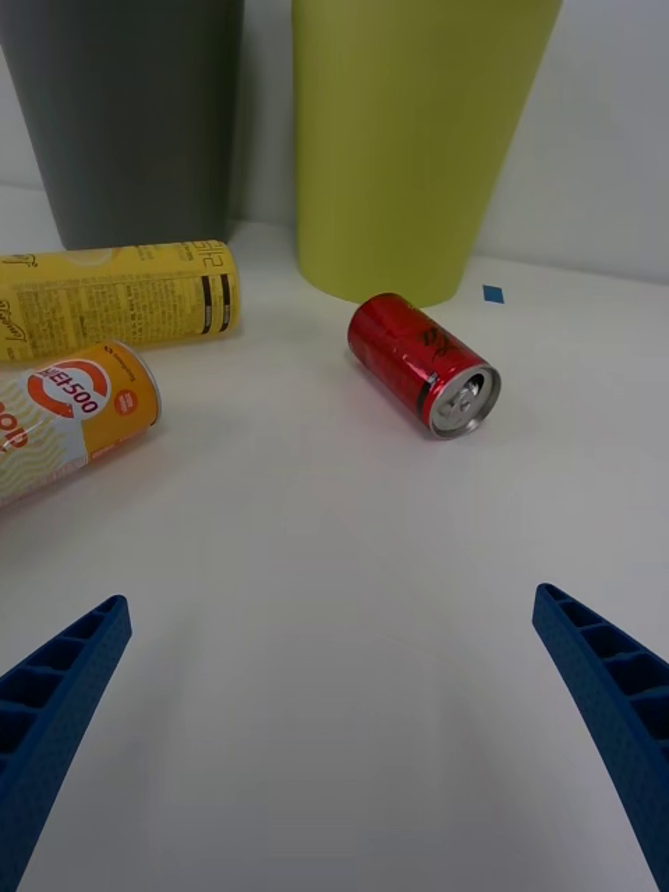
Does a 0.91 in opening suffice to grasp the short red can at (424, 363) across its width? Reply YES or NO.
NO
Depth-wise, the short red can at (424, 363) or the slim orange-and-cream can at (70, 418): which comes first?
the slim orange-and-cream can
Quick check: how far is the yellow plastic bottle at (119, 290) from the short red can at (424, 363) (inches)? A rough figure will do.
approximately 8 in
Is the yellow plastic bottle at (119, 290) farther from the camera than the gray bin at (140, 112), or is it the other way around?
the gray bin
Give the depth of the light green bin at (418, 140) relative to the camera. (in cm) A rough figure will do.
approximately 38 cm
